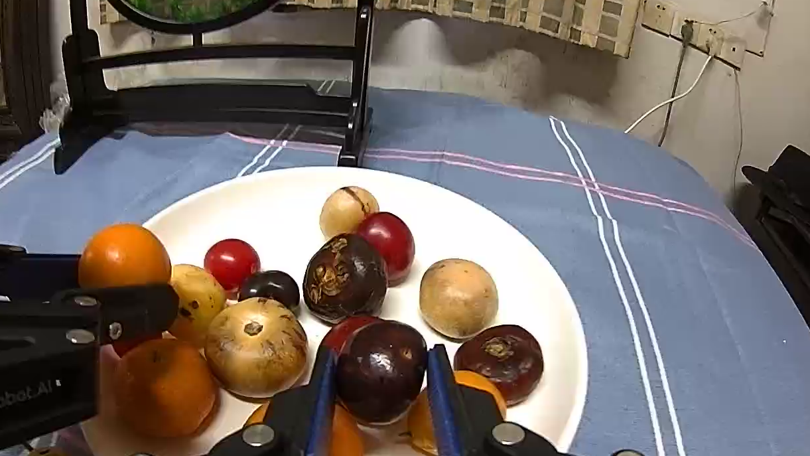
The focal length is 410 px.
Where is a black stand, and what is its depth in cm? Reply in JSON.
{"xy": [100, 109], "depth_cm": 38.3}
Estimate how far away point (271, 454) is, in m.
0.07
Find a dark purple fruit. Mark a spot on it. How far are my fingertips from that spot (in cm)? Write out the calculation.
Where the fingertips would meet: at (388, 366), depth: about 12.9 cm
Dark purple fruit: at (381, 373), depth: about 10.4 cm
Ahead = object depth - fingertip depth = 10.4 - 12.9 = -2.5 cm
Right of the fingertips: about -0.2 cm
Down from the fingertips: about -0.5 cm
Distance = sqrt(ahead^2 + right^2 + down^2) = sqrt((-2.5)^2 + (-0.2)^2 + (-0.5)^2) = 2.6 cm
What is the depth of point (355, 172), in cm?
28.5
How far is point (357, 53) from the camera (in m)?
0.33
